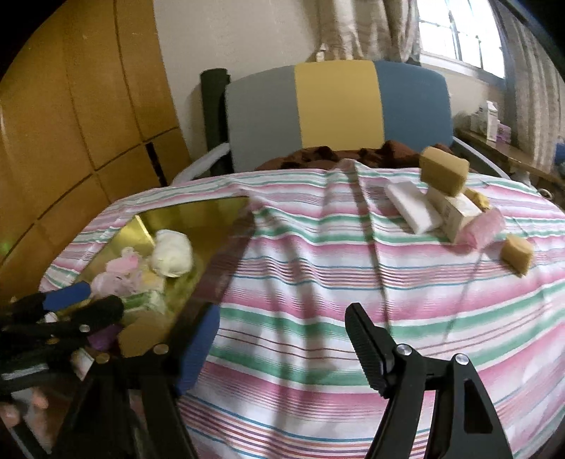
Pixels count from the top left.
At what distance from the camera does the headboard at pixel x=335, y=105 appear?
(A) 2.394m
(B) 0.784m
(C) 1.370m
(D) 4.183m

(B)

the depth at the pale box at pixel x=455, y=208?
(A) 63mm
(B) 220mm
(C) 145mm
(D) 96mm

(B)

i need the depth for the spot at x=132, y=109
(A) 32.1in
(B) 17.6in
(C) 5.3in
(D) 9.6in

(A)

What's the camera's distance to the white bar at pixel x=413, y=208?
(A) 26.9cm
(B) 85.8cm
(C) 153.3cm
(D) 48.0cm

(A)

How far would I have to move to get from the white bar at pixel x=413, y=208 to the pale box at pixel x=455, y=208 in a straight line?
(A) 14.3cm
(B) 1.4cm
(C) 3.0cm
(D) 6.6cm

(D)

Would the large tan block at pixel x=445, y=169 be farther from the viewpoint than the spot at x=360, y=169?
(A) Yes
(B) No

(B)

